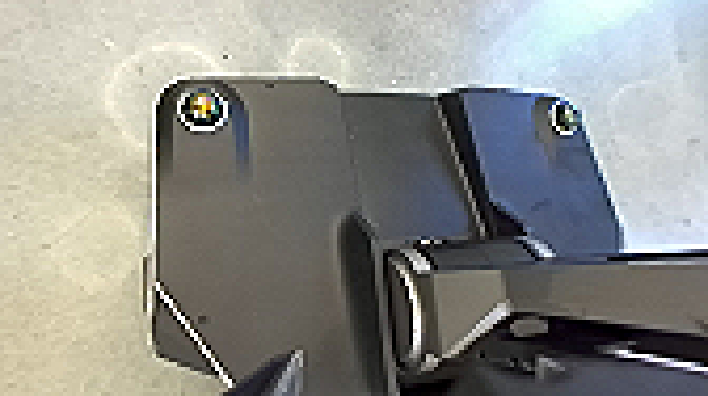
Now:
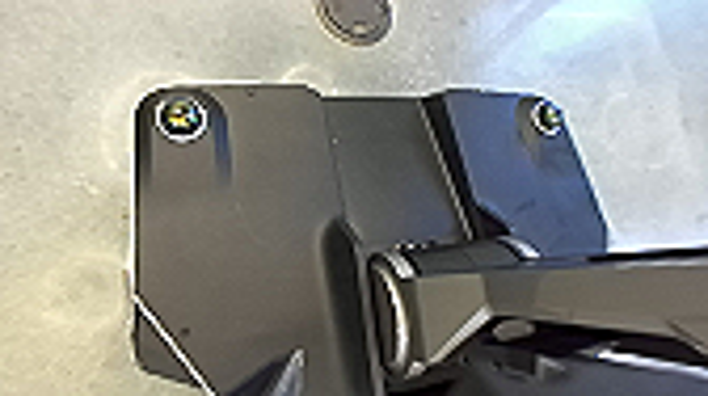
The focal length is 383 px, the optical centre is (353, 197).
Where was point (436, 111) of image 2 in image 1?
[453, 110]
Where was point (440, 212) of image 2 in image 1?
[455, 210]
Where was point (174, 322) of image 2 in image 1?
[194, 310]
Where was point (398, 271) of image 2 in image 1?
[415, 267]
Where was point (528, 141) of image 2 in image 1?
[545, 141]
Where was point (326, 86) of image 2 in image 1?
[342, 79]
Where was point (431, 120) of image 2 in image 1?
[448, 119]
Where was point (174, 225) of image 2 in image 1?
[195, 215]
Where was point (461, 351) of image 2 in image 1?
[477, 347]
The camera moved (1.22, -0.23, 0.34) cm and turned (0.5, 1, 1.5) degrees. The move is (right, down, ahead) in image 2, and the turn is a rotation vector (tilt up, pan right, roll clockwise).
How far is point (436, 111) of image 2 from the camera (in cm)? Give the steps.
Match in image 1: (453, 110)
Lens distortion: small
Corrected for the turn = (453, 110) rotated by (-0.5, -1, -1.5) degrees = (443, 111)
Shift in x = 443 − 436 = 7 px, too small to triangulate
Depth by eye ≈ 59.2 cm
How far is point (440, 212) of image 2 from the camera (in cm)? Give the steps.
Match in image 1: (455, 210)
Lens distortion: small
Corrected for the turn = (455, 210) rotated by (-0.5, -1, -1.5) degrees = (448, 211)
Shift in x = 448 − 440 = 8 px, too small to triangulate
Depth by eye ≈ 54.6 cm
